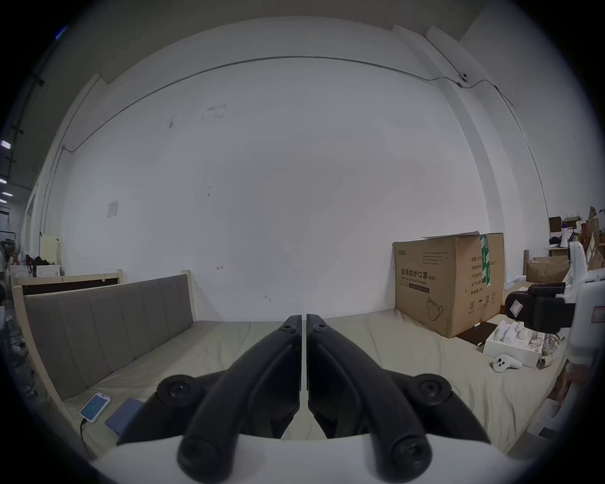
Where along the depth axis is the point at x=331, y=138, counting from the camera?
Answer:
Roughly 125 centimeters.
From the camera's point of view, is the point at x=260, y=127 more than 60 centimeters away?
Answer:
Yes.
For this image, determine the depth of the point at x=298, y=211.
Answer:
Roughly 120 centimeters.
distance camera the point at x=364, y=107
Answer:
Roughly 128 centimeters.
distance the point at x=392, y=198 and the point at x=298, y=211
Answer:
Roughly 72 centimeters.
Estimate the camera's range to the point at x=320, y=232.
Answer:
Roughly 120 centimeters.
